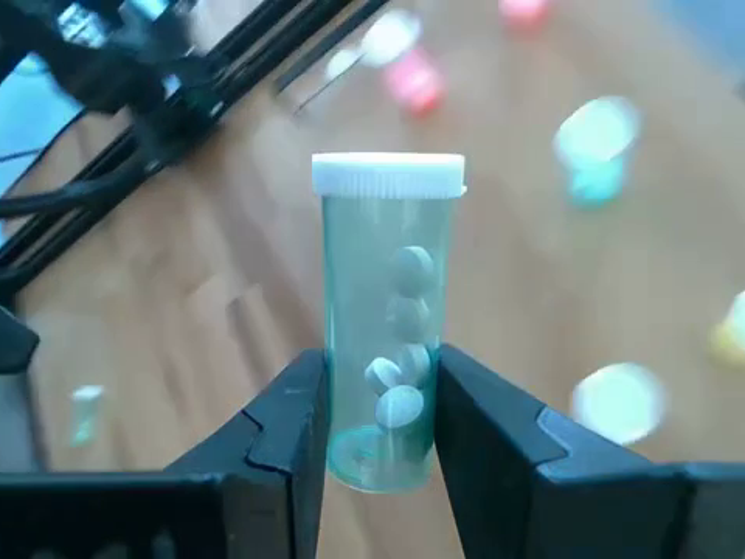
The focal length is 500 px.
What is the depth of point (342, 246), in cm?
9.3
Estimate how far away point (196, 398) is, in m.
0.533
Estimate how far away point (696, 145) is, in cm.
24.5
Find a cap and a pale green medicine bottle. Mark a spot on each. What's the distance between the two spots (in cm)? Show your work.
Cap: pixel (349, 176), depth ~ 8.7 cm
Pale green medicine bottle: pixel (391, 193), depth ~ 8.6 cm
Offset in the image plane ~ 0.8 cm
Depth offset = 8.7 - 8.6 = 0.1 cm
Total distance = sqrt(offset in the image plane**2 + depth offset**2) = sqrt(0.8**2 + 0.1**2) = 0.8 cm
